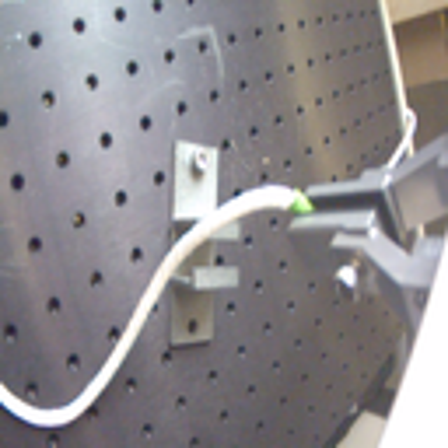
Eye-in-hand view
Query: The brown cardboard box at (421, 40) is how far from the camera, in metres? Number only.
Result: 0.843
